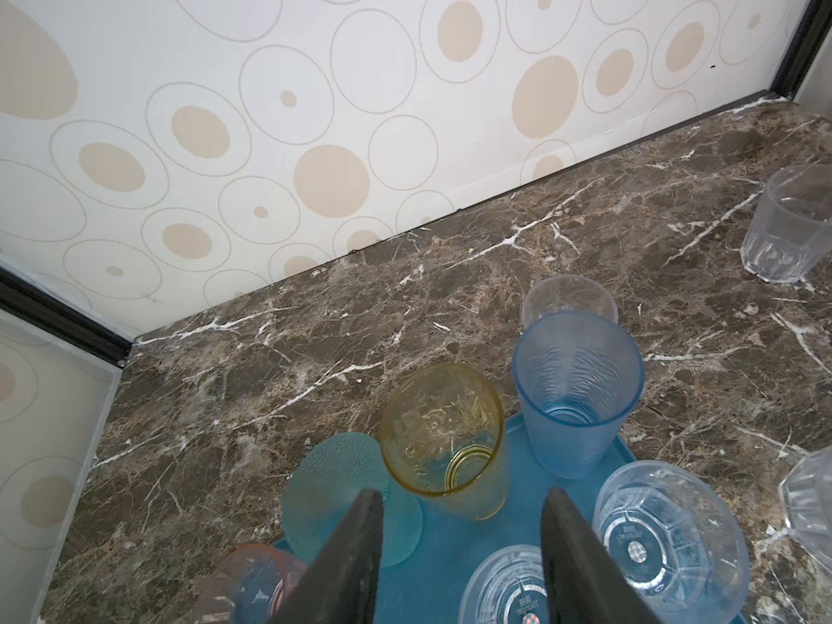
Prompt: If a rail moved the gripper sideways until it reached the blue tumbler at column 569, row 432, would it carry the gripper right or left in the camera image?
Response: right

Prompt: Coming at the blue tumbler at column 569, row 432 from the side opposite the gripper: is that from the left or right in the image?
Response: right

